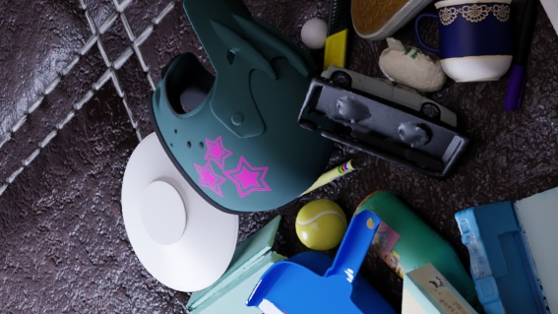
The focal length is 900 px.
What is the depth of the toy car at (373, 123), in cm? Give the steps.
Edges: (306, 92), (465, 149)
Physical size ≈ 19.7 cm
Size in the image = √((465 - 306)² + (149 - 92)²) = 169 px
Distance = focal length × physical size / size in the image = 900 × 19.7 / 169 = 104.9 cm
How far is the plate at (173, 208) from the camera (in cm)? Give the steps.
Edges: (124, 171), (224, 271)
Physical size ≈ 19.6 cm
Size in the image = √((224 - 124)² + (271 - 171)²) = 141 px
Distance = focal length × physical size / size in the image = 900 × 19.6 / 141 = 125.1 cm
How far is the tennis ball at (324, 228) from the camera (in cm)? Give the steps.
Edges: (294, 225), (347, 225)
Physical size ≈ 6.7 cm
Size in the image = 347 - 294 = 53 px
Distance = focal length × physical size / size in the image = 900 × 6.7 / 53 = 113.8 cm
